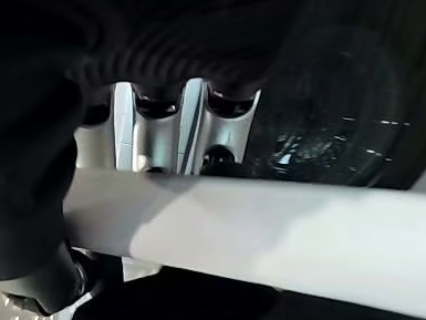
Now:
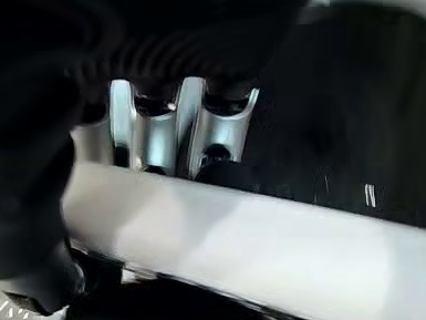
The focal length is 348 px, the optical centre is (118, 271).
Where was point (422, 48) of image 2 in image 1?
[412, 4]
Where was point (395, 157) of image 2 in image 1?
[398, 94]
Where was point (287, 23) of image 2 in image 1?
on the gripper
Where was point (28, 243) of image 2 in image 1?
on the gripper
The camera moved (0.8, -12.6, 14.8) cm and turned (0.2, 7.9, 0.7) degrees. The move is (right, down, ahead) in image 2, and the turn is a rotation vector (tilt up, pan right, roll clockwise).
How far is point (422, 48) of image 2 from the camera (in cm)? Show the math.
Match in image 1: (412, 4)
Lens distortion: too large to triangulate
Depth ≈ 34.8 cm
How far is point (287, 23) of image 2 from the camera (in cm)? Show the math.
Match in image 1: it moves with the camera, so can't triangulate
Depth ≈ 6.5 cm
